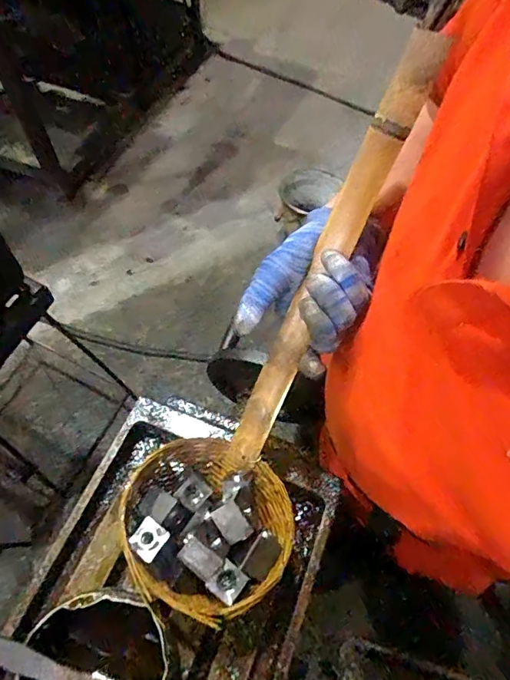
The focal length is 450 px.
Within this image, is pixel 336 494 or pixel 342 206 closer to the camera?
pixel 342 206

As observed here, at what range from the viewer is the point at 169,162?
1932 mm

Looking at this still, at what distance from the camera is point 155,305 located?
1593mm

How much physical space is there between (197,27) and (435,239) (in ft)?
8.16

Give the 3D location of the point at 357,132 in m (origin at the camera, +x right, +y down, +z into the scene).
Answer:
(0.494, -1.002, 2.161)

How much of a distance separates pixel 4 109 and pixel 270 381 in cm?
202.8

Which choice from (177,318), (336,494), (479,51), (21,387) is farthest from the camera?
(177,318)

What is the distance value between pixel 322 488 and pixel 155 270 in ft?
4.41

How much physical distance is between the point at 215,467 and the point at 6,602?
3.589 feet

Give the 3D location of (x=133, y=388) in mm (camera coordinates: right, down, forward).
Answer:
(-381, 153, 1403)

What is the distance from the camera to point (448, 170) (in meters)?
0.27

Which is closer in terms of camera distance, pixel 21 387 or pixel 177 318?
pixel 21 387

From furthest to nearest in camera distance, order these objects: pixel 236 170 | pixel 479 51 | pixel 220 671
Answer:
1. pixel 236 170
2. pixel 220 671
3. pixel 479 51

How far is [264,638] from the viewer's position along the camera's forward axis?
405 millimetres

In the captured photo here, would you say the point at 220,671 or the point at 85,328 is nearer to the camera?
the point at 220,671

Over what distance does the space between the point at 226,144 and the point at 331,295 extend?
194.0 centimetres

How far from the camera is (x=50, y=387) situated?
1.42 m

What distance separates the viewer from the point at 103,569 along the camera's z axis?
0.41 m

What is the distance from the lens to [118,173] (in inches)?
72.87

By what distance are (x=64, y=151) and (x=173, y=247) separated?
0.84 metres

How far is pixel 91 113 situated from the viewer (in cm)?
217.5

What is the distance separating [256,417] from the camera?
15.73 inches

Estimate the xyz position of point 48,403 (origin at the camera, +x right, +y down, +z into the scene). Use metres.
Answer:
(-0.642, 0.197, 1.395)
